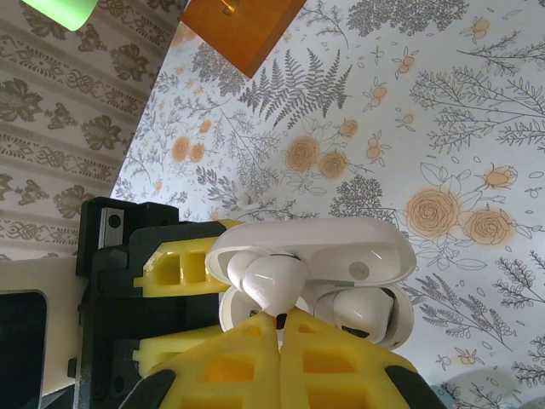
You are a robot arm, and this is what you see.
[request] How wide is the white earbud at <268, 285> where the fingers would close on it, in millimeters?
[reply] Somewhere near 14 mm.
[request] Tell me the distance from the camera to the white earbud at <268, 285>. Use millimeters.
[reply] The white earbud at <268, 285> sits about 88 mm away.
